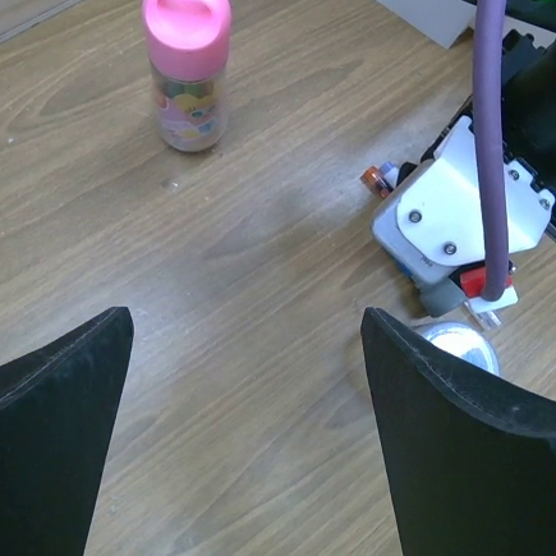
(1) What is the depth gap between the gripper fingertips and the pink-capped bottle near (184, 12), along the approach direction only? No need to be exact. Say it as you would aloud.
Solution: six inches
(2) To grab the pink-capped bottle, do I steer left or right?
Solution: left
